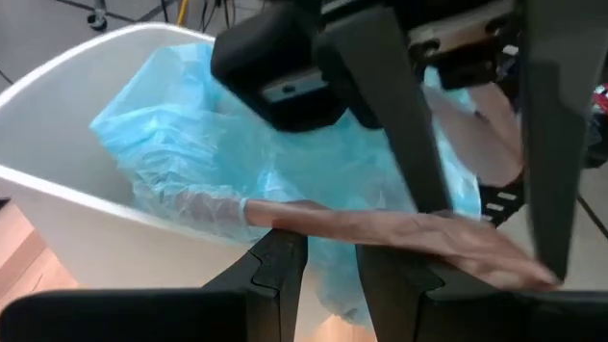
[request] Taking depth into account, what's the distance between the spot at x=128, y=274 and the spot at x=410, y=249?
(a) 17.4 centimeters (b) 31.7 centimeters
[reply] (a) 17.4 centimeters
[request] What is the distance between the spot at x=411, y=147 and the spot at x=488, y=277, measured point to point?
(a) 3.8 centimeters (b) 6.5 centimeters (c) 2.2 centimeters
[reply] (a) 3.8 centimeters
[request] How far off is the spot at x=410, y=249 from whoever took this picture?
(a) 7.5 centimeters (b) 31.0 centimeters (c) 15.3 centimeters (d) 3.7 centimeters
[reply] (a) 7.5 centimeters
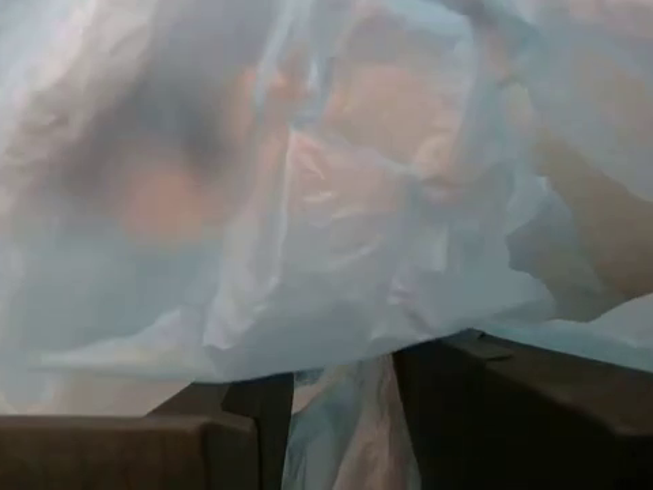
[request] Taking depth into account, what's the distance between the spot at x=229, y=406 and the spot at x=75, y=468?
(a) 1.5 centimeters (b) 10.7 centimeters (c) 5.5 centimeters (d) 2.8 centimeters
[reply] (d) 2.8 centimeters
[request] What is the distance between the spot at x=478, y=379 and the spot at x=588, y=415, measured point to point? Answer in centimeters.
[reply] 2.1 centimeters.
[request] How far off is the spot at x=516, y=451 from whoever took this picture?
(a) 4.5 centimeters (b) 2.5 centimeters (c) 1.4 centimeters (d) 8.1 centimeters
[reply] (a) 4.5 centimeters
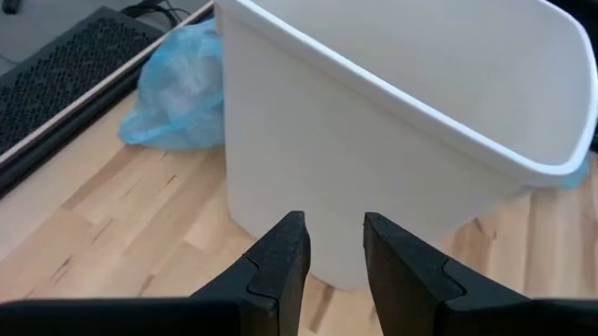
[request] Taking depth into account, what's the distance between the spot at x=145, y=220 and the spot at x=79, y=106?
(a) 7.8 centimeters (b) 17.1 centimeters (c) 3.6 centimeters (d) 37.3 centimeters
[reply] (b) 17.1 centimeters
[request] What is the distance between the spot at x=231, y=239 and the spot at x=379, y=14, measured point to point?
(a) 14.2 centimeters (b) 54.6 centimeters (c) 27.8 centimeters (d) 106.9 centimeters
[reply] (c) 27.8 centimeters
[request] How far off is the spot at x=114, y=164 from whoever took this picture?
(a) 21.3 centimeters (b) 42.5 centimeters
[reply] (b) 42.5 centimeters
